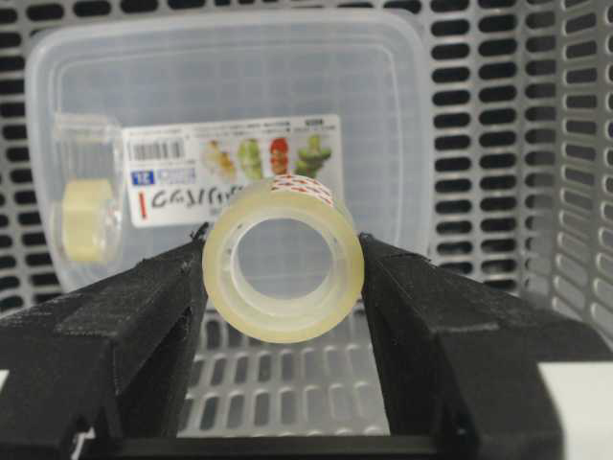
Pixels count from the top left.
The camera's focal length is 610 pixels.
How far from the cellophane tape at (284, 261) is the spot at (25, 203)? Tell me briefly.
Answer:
Approximately 19.2cm.
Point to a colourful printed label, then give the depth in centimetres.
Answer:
(231, 163), 32.1cm
